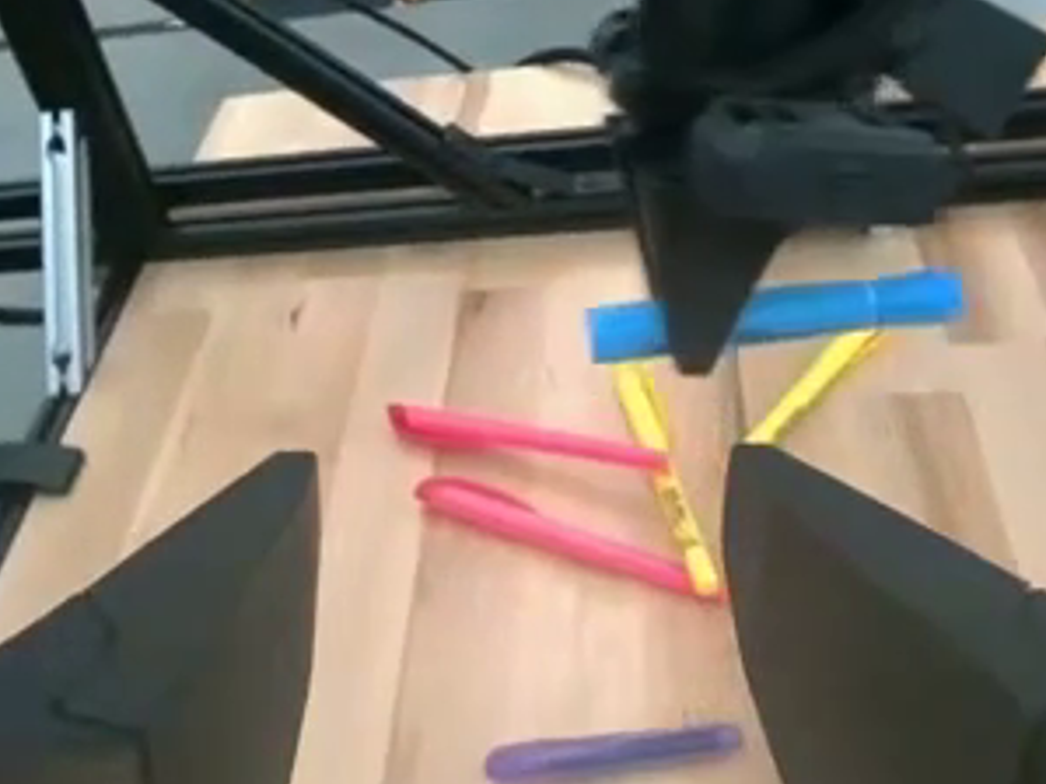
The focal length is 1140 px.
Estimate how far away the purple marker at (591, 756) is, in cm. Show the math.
Real size: about 8.9 cm
Opposite edges: (487, 766), (741, 742)
Size in pixels = sqrt((741 - 487)^2 + (766 - 742)^2) = 255 px
Depth = focal length * real size / size in pixels = 1140 * 8.9 / 255 = 39.8 cm
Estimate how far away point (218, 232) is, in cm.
67.1
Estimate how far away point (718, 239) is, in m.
0.334
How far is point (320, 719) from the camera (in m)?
0.430
